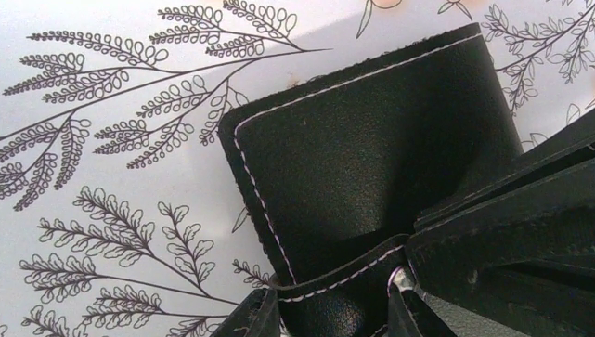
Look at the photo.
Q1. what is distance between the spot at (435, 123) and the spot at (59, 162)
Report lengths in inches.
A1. I'd say 3.6 inches.

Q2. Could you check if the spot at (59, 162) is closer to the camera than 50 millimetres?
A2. nope

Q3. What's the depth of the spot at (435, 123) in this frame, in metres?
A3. The camera is 0.100 metres from the spot at (435, 123).

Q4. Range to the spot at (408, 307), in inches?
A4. It's about 3.1 inches away.

